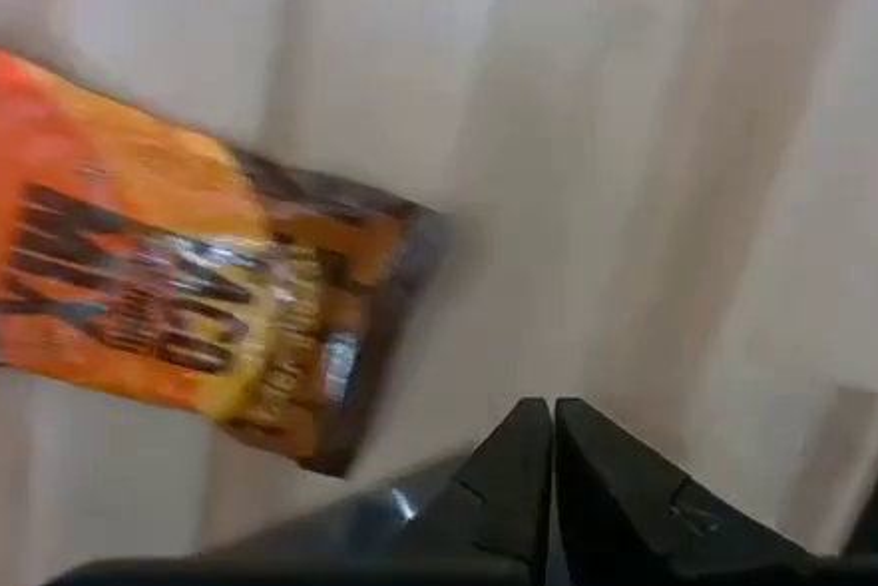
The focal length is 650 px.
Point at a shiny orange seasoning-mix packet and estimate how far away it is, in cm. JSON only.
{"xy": [92, 252], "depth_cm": 14.4}
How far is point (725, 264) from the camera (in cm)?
17.1
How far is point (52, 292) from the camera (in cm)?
14.5
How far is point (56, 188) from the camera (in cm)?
14.0
